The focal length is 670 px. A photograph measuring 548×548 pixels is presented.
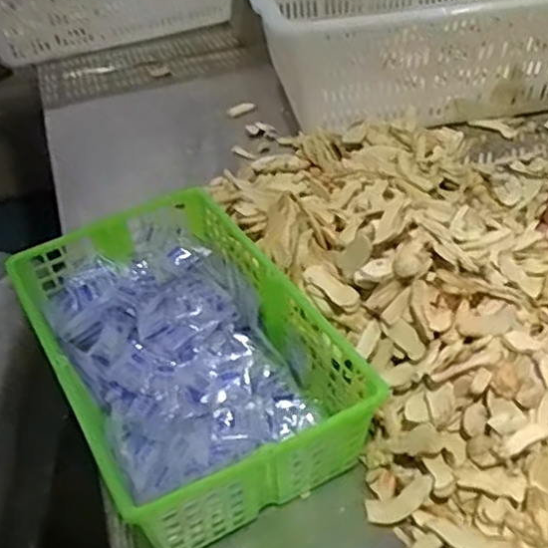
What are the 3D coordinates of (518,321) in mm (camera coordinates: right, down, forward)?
(213, 41, 583)

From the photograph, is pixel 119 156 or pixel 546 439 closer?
pixel 546 439

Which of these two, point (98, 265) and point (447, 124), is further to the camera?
point (447, 124)

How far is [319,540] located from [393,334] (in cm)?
18.2

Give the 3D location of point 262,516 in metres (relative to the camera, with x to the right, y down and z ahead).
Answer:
(-0.010, 0.203, 0.556)

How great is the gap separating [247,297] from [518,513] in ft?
1.064

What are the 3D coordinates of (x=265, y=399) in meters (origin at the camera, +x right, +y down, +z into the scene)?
(-0.008, 0.116, 0.623)

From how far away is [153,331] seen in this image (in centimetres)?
67.6

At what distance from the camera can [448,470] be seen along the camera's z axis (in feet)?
1.724

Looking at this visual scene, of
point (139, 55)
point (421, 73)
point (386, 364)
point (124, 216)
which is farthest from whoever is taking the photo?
point (139, 55)

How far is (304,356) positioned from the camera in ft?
2.066

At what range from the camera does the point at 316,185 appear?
0.787m

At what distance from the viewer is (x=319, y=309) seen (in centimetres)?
63.5

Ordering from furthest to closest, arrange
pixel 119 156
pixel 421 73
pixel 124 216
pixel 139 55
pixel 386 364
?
pixel 139 55 > pixel 119 156 > pixel 421 73 > pixel 124 216 > pixel 386 364

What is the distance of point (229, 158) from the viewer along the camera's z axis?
102.7 cm

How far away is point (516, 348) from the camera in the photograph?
1.816 ft

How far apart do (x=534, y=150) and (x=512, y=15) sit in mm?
186

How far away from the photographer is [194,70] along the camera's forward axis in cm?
124.8

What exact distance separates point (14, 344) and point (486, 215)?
65.0cm

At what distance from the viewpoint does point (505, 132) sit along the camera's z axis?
99.4 cm

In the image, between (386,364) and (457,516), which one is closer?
(457,516)

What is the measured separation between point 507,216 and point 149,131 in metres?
0.634

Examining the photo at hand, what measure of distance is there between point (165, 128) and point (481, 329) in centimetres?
79.2
